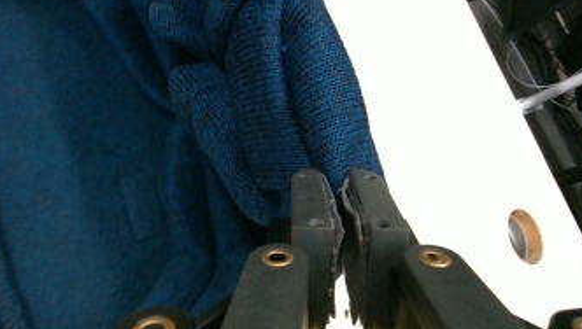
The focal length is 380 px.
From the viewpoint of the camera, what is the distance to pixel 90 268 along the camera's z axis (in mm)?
173

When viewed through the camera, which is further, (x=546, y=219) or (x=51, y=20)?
(x=546, y=219)

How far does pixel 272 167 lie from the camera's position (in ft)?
0.414

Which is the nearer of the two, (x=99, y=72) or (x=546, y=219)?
(x=99, y=72)

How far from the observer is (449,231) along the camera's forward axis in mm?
290

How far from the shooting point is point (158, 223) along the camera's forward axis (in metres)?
0.193

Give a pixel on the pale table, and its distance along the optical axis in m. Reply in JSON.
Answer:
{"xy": [444, 140], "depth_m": 0.321}

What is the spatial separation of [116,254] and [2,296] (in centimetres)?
4.4

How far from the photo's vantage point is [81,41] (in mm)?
205

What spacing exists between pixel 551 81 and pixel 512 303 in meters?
1.802

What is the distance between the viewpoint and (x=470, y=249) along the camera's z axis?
0.294m

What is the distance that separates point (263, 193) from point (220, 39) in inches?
2.39

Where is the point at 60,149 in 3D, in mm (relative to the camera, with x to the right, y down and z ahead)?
(-110, -7, 184)

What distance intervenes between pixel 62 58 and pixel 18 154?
5.5 centimetres

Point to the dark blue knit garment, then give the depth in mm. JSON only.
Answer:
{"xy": [60, 165], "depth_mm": 182}

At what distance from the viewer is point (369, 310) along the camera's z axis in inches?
3.06

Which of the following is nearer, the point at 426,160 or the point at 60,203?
the point at 60,203

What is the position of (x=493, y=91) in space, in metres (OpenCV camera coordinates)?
(0.202, -0.073, 0.376)

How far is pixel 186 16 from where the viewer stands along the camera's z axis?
0.515 ft
